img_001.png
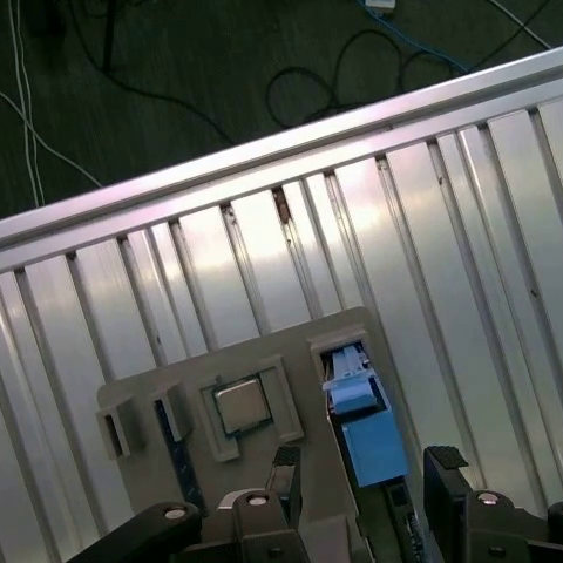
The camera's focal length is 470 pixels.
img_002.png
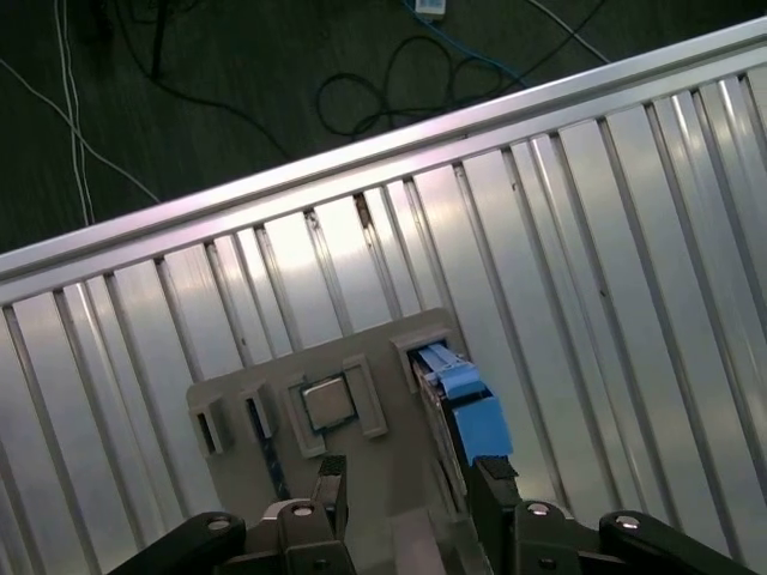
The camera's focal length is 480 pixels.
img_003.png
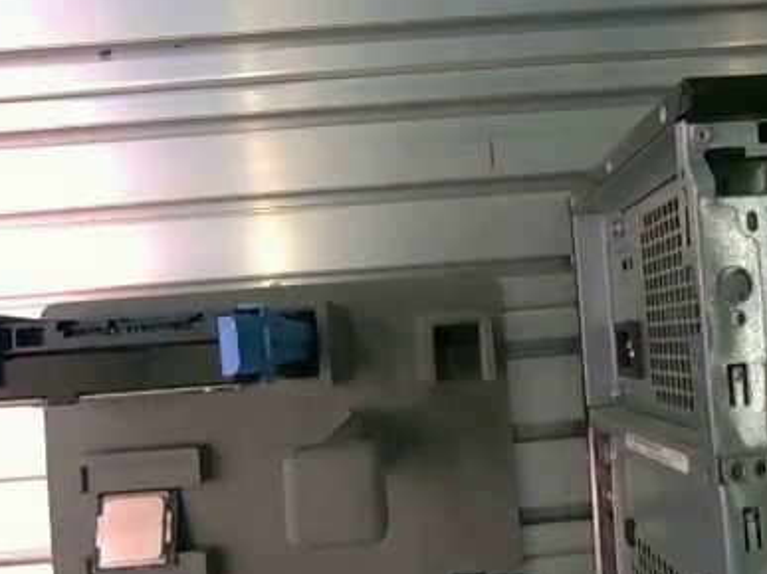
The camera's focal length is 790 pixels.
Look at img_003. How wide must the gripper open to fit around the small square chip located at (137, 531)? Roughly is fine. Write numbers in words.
thirty-five millimetres
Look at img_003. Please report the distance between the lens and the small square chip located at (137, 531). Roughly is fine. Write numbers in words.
three hundred fifty-four millimetres
